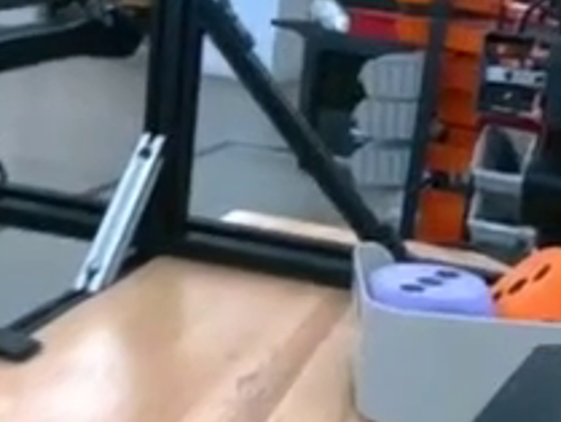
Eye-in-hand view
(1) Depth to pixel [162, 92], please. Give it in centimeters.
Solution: 79.1 centimeters
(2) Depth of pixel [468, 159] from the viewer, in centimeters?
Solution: 282.5 centimeters
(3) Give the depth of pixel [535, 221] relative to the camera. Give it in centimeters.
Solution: 72.8 centimeters
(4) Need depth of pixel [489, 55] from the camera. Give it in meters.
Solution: 2.641 meters
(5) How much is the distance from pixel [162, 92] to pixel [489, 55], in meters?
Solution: 2.031 meters
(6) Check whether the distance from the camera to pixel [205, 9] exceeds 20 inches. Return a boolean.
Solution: True
